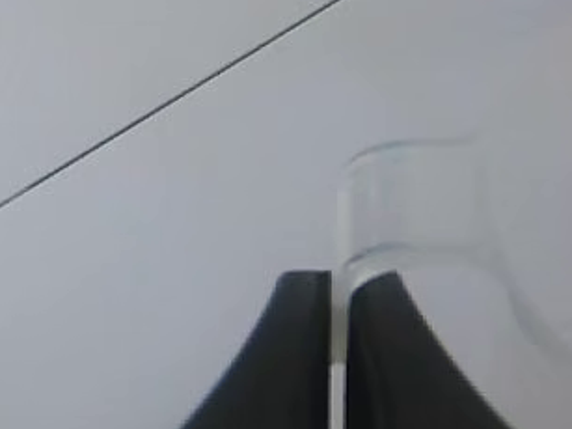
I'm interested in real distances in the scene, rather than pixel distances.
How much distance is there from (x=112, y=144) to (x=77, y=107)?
1.02 inches

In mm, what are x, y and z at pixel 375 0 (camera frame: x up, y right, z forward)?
(104, 44, 463)

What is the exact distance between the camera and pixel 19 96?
48.2 cm

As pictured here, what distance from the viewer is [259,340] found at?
102 millimetres

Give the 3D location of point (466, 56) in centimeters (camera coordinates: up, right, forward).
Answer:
(7.6, 8.7, 45.7)

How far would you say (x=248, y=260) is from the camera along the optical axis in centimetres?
47.3

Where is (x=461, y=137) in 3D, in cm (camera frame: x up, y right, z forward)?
(3.7, 8.4, 45.5)

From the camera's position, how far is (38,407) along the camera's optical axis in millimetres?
482

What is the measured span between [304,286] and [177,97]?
0.370 m

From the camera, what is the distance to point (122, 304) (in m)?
0.479

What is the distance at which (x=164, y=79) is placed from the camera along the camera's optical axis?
47.3 centimetres

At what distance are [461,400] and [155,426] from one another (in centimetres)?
40.3

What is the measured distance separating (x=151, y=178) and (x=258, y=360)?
1.259 feet

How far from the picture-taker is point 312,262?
0.467 m

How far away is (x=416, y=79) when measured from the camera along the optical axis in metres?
0.461

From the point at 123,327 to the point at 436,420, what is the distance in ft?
1.330

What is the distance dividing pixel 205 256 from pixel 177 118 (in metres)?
0.068

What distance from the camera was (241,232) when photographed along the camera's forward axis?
1.550 ft
